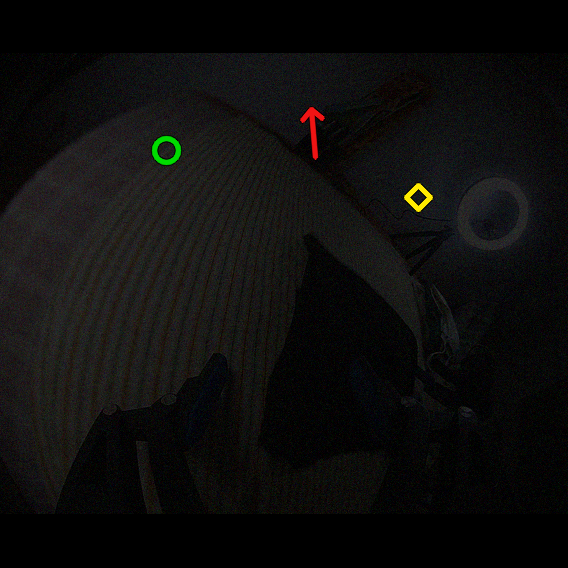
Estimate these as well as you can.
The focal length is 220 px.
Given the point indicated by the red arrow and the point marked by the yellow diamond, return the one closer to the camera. The point indicated by the red arrow, I think.
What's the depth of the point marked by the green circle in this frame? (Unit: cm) The point marked by the green circle sits about 16.2 cm away.
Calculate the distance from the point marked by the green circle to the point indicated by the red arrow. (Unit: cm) Just about 32.9 cm.
